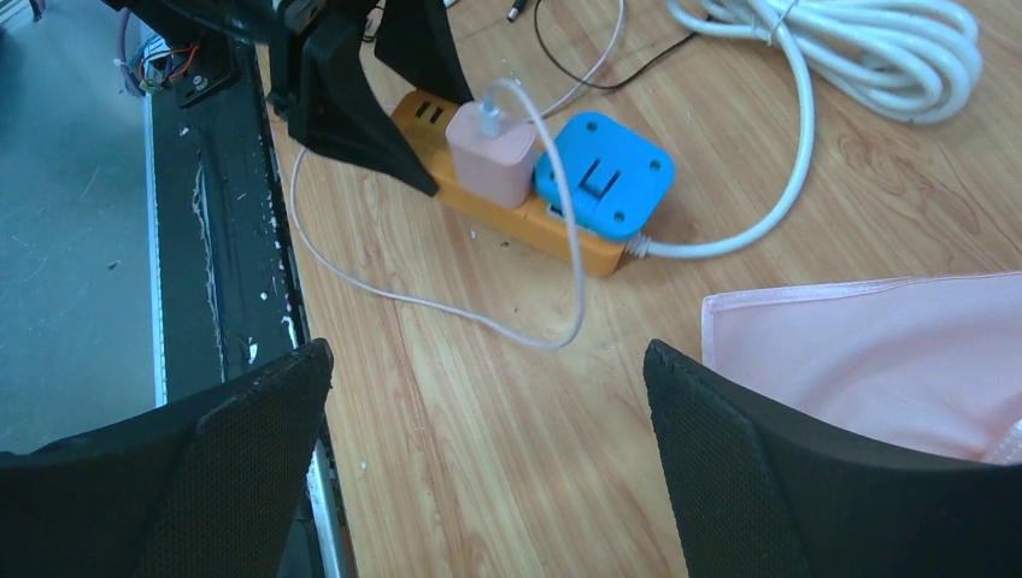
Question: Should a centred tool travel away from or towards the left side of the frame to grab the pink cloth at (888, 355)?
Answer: Away from.

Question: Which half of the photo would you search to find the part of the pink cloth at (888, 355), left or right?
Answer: Right.

